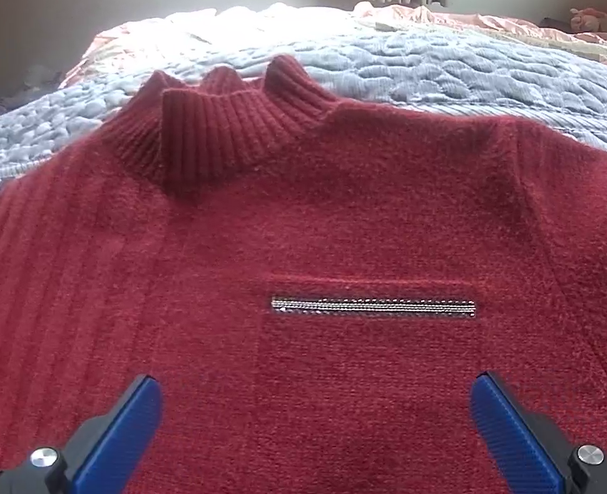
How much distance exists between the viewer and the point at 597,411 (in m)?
0.109

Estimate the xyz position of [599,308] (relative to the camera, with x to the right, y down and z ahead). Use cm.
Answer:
(12.8, 2.5, 12.8)

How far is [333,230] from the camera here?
177 millimetres

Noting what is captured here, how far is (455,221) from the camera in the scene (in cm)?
16.7

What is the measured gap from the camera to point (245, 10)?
1043 mm

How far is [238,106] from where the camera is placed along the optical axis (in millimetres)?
215

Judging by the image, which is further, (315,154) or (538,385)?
(315,154)

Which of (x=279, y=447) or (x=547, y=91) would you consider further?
(x=547, y=91)

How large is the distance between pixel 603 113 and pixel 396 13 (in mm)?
972

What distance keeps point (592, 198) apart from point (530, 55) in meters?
0.151

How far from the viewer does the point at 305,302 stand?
0.160 metres

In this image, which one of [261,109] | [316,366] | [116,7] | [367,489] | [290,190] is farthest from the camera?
[116,7]

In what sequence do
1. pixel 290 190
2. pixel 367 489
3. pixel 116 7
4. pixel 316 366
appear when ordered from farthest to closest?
pixel 116 7
pixel 290 190
pixel 316 366
pixel 367 489

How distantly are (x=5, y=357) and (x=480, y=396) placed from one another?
0.749ft

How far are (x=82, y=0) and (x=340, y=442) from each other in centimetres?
216.8

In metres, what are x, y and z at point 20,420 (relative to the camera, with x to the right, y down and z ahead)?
(-0.142, 0.084, 0.139)

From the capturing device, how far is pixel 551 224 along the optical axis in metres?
0.153

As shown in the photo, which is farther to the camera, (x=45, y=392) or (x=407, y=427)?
(x=45, y=392)

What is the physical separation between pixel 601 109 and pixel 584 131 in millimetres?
37

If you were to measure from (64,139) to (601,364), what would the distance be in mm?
385

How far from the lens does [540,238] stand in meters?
0.151

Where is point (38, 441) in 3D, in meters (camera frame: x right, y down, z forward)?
(-0.126, 0.089, 0.132)

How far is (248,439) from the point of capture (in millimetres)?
129
